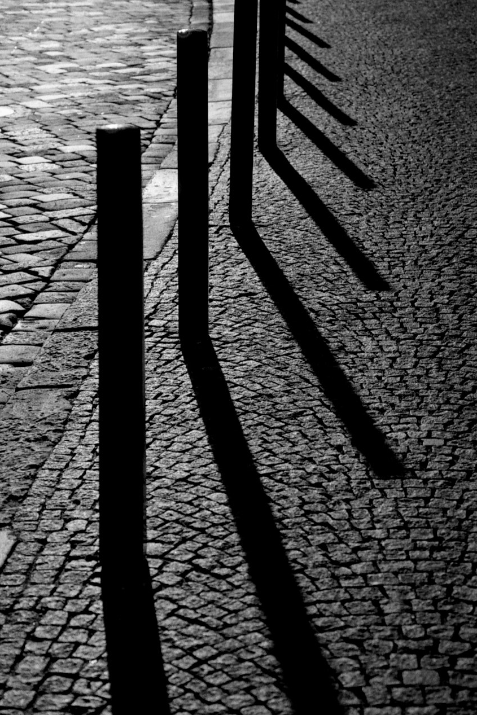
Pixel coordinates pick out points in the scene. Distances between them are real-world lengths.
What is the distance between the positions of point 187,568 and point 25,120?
487 centimetres

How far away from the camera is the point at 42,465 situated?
3.25m

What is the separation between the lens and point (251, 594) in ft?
8.84

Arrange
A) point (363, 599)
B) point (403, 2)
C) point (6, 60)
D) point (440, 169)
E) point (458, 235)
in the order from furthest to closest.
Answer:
1. point (403, 2)
2. point (6, 60)
3. point (440, 169)
4. point (458, 235)
5. point (363, 599)

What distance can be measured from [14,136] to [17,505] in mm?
4138

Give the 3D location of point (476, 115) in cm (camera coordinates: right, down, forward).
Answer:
(149, -151, 712)

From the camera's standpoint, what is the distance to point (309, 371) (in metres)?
3.85

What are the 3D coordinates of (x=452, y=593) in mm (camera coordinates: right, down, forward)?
(504, 556, 2696)

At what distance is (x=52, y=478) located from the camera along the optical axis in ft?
10.4

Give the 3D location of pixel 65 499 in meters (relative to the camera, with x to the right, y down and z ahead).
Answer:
(-0.46, 0.38, 3.06)

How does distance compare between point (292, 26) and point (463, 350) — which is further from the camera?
point (292, 26)

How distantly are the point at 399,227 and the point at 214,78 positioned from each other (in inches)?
128

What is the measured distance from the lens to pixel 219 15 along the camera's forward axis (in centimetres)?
1037

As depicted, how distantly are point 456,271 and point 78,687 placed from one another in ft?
9.28

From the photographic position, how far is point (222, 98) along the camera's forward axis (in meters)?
7.50

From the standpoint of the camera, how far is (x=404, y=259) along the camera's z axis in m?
4.85

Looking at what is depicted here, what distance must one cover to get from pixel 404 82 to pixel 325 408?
4958 mm

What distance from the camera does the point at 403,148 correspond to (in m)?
6.48

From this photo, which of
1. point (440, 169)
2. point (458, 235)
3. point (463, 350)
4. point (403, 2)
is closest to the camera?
point (463, 350)

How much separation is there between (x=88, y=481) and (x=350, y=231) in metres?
2.41

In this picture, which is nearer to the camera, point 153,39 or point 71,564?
point 71,564

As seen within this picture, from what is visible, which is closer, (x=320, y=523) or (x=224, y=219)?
(x=320, y=523)

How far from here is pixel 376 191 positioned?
5.75m
